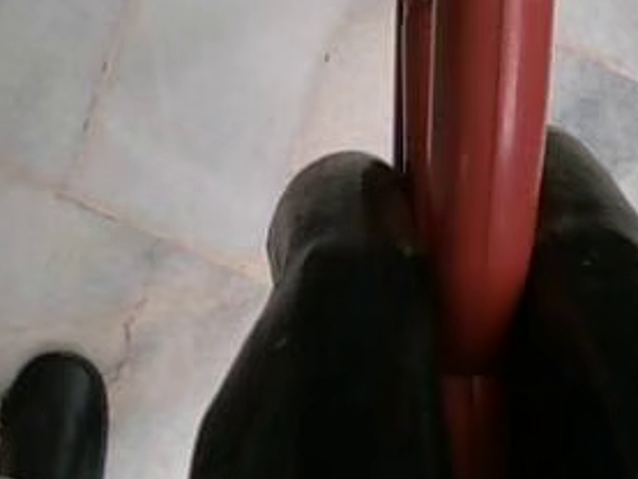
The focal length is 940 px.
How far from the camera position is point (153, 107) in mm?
652

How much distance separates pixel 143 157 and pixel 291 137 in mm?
105

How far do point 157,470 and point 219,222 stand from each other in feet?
0.580

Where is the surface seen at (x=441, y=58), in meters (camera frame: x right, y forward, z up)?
(0.009, 0.065, 0.013)

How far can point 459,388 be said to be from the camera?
6.7cm

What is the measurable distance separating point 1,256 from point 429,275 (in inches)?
24.10

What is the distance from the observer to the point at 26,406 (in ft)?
1.997

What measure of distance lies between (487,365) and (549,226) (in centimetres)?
1.2

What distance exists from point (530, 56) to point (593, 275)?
0.052ft

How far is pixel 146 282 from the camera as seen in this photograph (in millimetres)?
647

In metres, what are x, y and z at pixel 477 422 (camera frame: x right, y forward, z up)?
(0.011, 0.067, -0.013)

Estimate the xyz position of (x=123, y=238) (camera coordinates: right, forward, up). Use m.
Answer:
(-0.135, 0.647, 0.001)

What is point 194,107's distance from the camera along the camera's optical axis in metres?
0.656

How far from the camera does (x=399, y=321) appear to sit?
2.40 inches

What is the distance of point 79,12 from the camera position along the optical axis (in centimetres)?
64.8

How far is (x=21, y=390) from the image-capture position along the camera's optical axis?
62.0 centimetres

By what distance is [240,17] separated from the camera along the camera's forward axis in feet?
2.171

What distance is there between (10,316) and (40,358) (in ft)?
0.118
